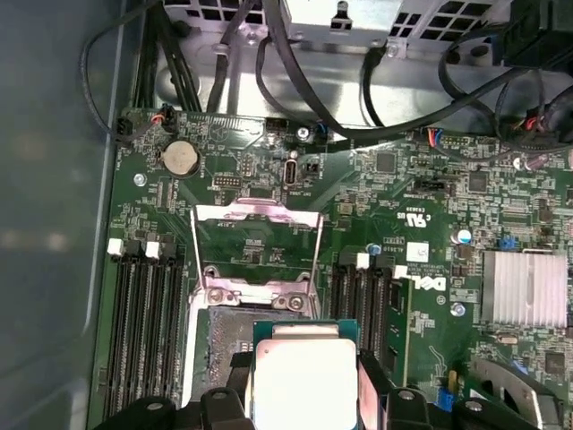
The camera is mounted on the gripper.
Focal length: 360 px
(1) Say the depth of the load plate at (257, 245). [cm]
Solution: About 21.1 cm.
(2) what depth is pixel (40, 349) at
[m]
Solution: About 0.159 m.
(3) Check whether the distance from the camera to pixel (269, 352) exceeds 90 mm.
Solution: Yes.
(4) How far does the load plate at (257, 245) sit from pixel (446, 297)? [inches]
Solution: About 4.6 in.
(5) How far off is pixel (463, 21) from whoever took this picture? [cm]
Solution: About 20.8 cm.
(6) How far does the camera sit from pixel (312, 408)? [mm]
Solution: About 144 mm.
